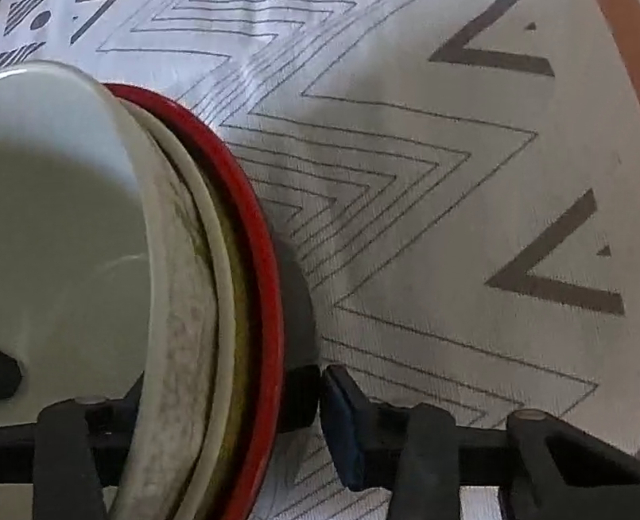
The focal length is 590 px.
In this photo, of the surface at (397, 36) and the surface at (57, 487), the more distant one is the surface at (397, 36).
The distance between the lens and the speckled cream bowl seen at (180, 336) is 9 cm.
The depth of the surface at (194, 498) is 9 cm.
